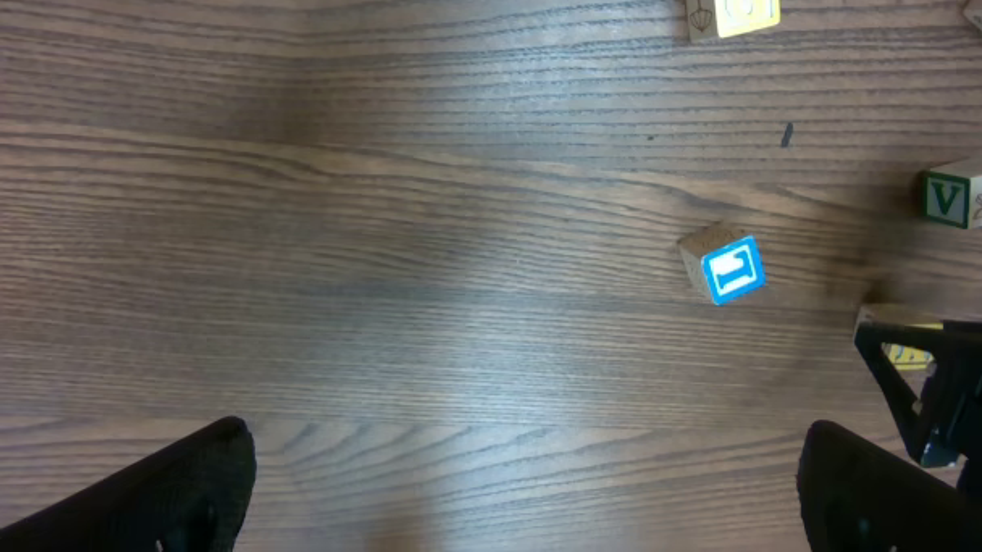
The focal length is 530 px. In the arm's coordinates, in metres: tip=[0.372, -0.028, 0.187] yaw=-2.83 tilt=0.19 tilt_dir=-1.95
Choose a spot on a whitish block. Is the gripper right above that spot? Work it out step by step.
Whitish block: at (971, 188)
Where the gripper would land: (472, 214)
Error right in the picture ≈ 0.263 m
Error up in the picture ≈ 0.018 m
Picture right, in the arm's axes = (cos(yaw), sin(yaw)) = (cos(-2.83), sin(-2.83)) = (-0.952, -0.307)
Picture up, in the arm's axes = (-sin(yaw), cos(yaw)) = (0.307, -0.952)
Move = error right · picture right + error up · picture up = 0.263 · (-0.952, -0.307) + 0.018 · (0.307, -0.952) = (-0.245, -0.098) m
Target = tip + move = (0.372, -0.028) + (-0.245, -0.098) = (0.127, -0.126) m
Distance to move = √((-0.245)² + (-0.098)²) = 0.264 m
Lined up (within 0.02 m)? 0.264 ≥ 0.02, so no
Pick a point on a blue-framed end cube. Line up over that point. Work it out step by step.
Blue-framed end cube: at (734, 268)
Where the gripper would land: (472, 214)
Error right in the picture ≈ 0.136 m
Error up in the picture ≈ -0.024 m
Picture right, in the arm's axes = (cos(yaw), sin(yaw)) = (cos(-2.83), sin(-2.83)) = (-0.952, -0.307)
Picture up, in the arm's axes = (-sin(yaw), cos(yaw)) = (0.307, -0.952)
Move = error right · picture right + error up · picture up = 0.136 · (-0.952, -0.307) + (-0.024) · (0.307, -0.952) = (-0.137, -0.019) m
Target = tip + move = (0.372, -0.028) + (-0.137, -0.019) = (0.235, -0.047) m
Distance to move = √((-0.137)² + (-0.019)²) = 0.138 m
Lined up to begin with (within 0.02 m)? 0.138 ≥ 0.02, so no
